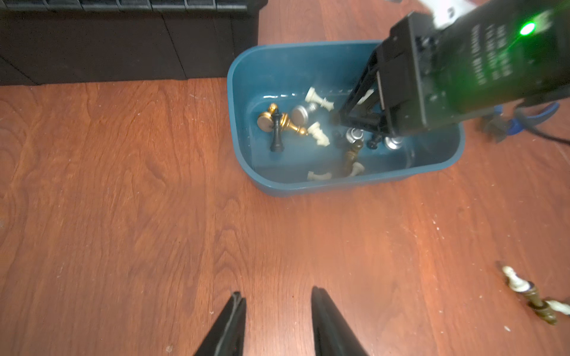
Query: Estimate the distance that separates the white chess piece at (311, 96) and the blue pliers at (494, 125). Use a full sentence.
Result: Measured point to point, the white chess piece at (311, 96) and the blue pliers at (494, 125) are 26.9cm apart.
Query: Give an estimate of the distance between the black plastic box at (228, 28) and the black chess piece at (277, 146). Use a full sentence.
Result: Taking depth into account, the black plastic box at (228, 28) and the black chess piece at (277, 146) are 13.2cm apart.
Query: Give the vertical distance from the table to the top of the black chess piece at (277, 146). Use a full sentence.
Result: Measured up from the table, the highest point of the black chess piece at (277, 146) is at 2.6cm.
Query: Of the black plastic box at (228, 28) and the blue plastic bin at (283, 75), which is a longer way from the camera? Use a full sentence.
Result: Comparing how far the black plastic box at (228, 28) and the blue plastic bin at (283, 75) are from the camera, the farther is the blue plastic bin.
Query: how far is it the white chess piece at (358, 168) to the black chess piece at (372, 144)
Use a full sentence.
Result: The straight-line distance between the white chess piece at (358, 168) and the black chess piece at (372, 144) is 4.7cm.
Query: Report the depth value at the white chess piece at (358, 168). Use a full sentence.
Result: Seen from the camera, the white chess piece at (358, 168) lies at a depth of 24.8cm.
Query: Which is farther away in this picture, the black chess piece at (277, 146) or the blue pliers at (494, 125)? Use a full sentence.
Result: Given the black chess piece at (277, 146) and the blue pliers at (494, 125), the farther one from the lens is the blue pliers.
